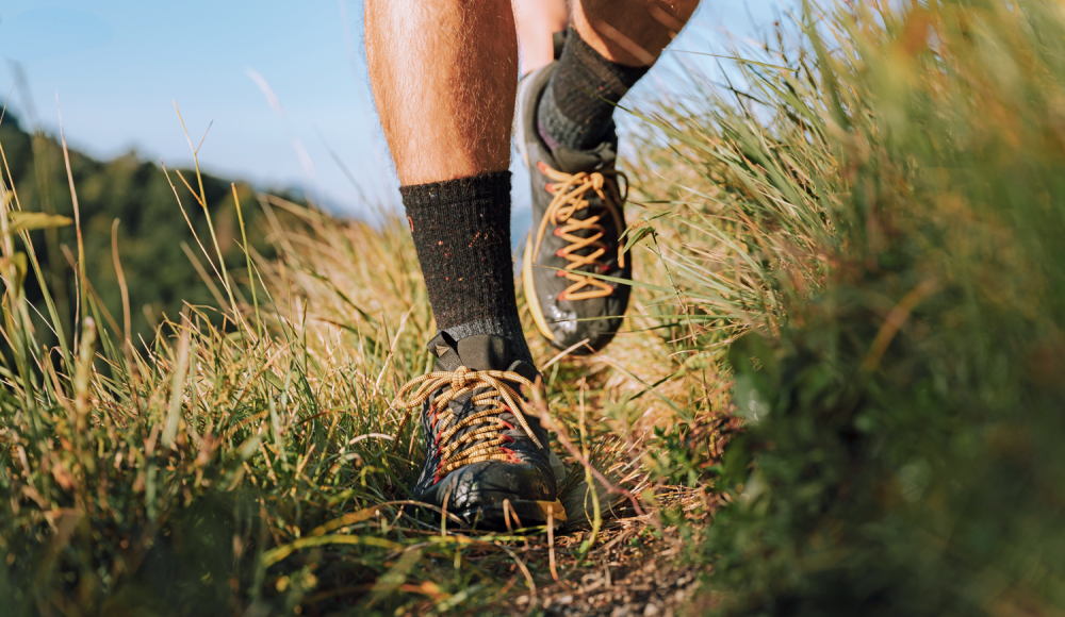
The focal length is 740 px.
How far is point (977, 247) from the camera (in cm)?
31.9
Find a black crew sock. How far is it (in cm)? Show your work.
Pixel: (468, 256)
Endpoints: (448, 180), (514, 356)
Apparent span = sqrt((514 - 448)**2 + (356 - 180)**2) = 188 px
Real span ~ 14.5 cm
Distance from the camera = focal length * real span / apparent span = 740 * 14.5 / 188 = 57.1 cm
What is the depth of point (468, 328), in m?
0.57
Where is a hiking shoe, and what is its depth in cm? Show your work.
Pixel: (572, 231)
Endpoints: (549, 65), (589, 352)
Apparent span = sqrt((589 - 549)**2 + (352 - 65)**2) = 290 px
Real span ~ 28.6 cm
Distance from the camera = focal length * real span / apparent span = 740 * 28.6 / 290 = 73.0 cm
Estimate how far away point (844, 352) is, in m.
0.33
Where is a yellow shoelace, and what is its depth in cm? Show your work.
Pixel: (482, 419)
Endpoints: (392, 401), (542, 445)
Apparent span = sqrt((542 - 392)**2 + (445 - 401)**2) = 156 px
Real span ~ 11.3 cm
Distance from the camera = focal length * real span / apparent span = 740 * 11.3 / 156 = 53.6 cm
